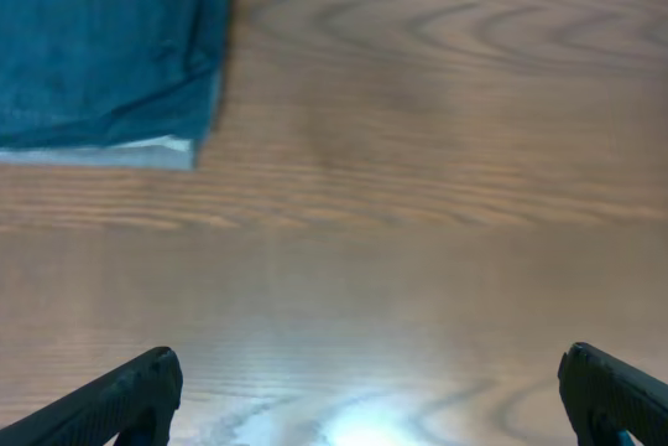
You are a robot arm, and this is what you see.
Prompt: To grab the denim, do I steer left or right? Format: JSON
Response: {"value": "left"}

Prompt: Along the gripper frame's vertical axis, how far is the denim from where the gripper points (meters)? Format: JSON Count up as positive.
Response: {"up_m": 0.039}

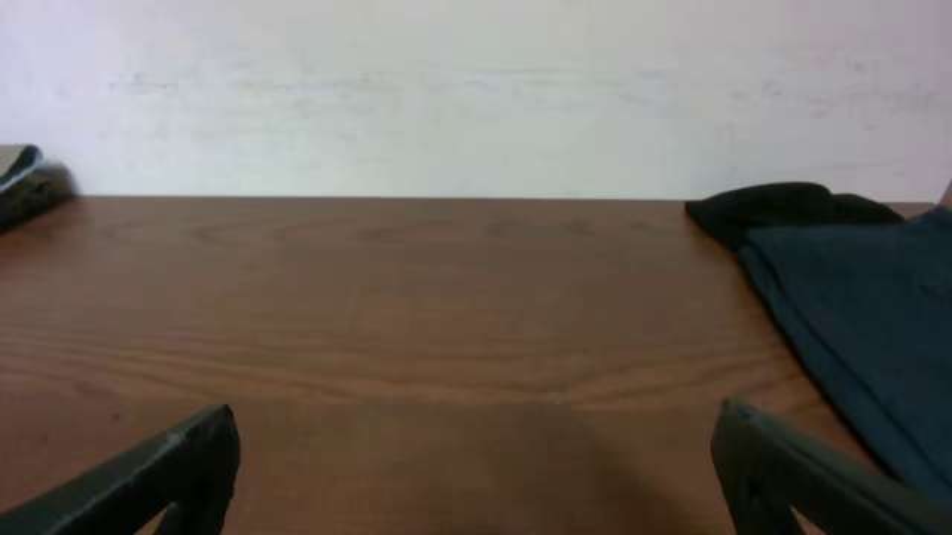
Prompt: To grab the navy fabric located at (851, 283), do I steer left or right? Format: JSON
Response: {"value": "right"}

